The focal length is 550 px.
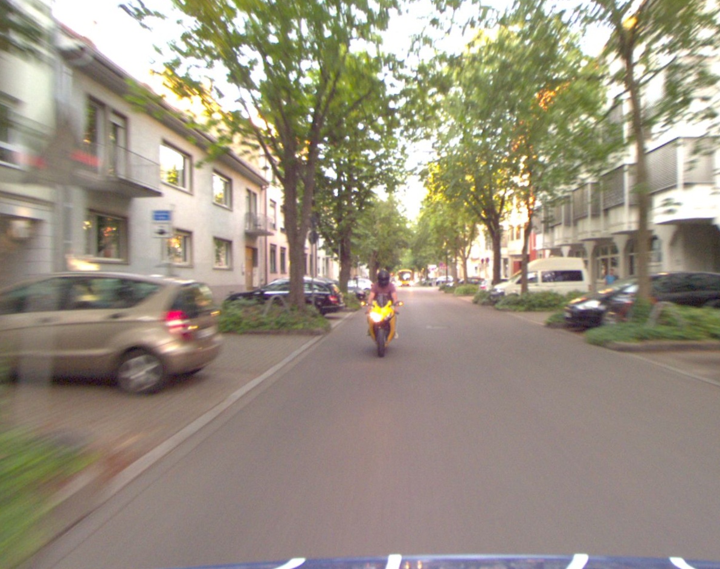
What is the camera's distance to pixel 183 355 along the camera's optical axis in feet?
24.3

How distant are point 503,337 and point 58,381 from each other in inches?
408

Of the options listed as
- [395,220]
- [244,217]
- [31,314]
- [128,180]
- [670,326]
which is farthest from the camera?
[395,220]

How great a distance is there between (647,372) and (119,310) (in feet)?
27.5

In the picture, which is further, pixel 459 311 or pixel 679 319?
pixel 459 311

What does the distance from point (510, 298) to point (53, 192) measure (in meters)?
21.5

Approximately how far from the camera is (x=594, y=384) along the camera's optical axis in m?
8.14

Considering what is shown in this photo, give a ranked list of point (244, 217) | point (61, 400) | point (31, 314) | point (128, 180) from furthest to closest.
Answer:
1. point (244, 217)
2. point (128, 180)
3. point (61, 400)
4. point (31, 314)

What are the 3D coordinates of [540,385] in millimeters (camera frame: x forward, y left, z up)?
(8067, -2721, -1511)

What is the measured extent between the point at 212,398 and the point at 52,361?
2.02 m

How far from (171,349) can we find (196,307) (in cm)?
104

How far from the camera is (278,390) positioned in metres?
8.41

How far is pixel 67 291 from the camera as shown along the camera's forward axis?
7508mm

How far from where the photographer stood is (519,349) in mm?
12101

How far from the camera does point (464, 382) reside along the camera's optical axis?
27.4ft

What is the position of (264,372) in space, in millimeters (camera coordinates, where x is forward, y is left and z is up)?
(9809, 1637, -1559)

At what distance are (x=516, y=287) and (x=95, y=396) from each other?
21.7m

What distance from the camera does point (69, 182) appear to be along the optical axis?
473 cm

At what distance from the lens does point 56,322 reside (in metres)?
7.28

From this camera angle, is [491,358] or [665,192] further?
[665,192]

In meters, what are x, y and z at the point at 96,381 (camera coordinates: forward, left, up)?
(8.69, 3.97, -1.48)

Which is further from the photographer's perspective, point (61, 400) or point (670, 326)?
point (670, 326)

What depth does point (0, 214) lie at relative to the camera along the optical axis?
12.6m
